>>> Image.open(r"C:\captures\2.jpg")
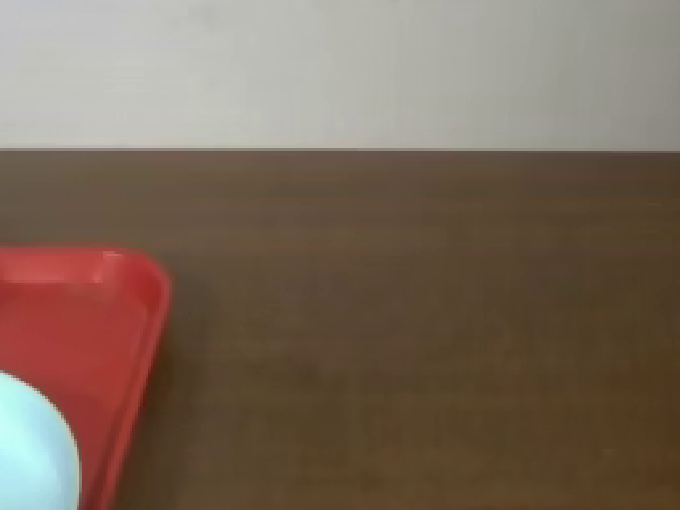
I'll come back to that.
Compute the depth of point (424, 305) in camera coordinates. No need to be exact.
448 mm.

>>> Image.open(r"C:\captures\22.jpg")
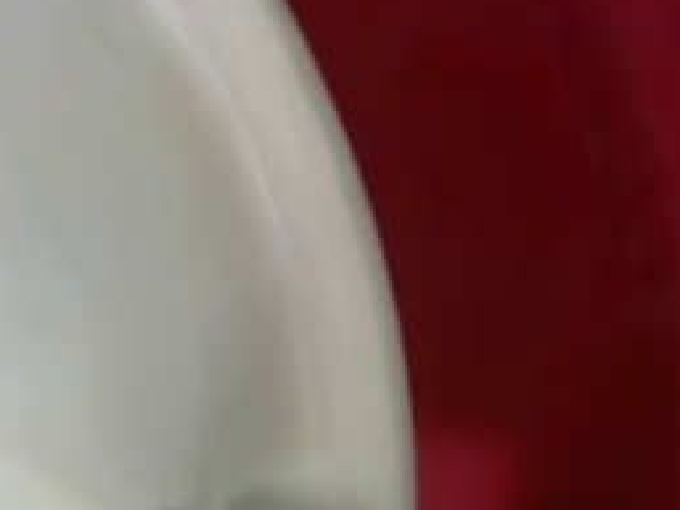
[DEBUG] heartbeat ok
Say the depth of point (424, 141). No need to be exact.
92 mm.

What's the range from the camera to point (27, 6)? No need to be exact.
98 mm.

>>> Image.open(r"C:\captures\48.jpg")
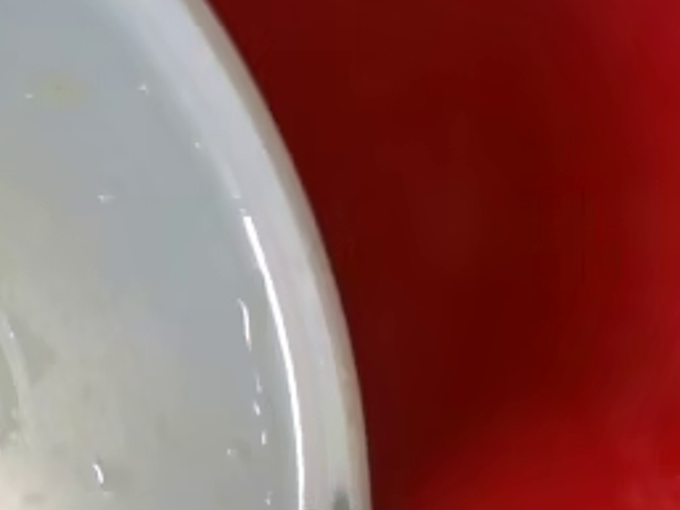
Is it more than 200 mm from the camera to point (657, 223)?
Nope.

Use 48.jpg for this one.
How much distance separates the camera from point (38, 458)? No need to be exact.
116 mm.

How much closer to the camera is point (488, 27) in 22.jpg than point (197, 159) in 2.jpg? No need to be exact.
517 mm.

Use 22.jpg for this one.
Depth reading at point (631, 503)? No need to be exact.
95 mm.

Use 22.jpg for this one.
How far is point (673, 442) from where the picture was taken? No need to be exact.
93 mm.

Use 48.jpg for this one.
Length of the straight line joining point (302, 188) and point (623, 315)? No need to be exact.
39 mm.

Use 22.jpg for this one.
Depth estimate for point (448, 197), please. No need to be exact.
93 mm.

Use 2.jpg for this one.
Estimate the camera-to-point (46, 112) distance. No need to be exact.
614 mm.

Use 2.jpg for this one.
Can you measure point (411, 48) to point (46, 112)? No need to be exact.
263 mm.

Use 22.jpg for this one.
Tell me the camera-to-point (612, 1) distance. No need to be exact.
86 mm.

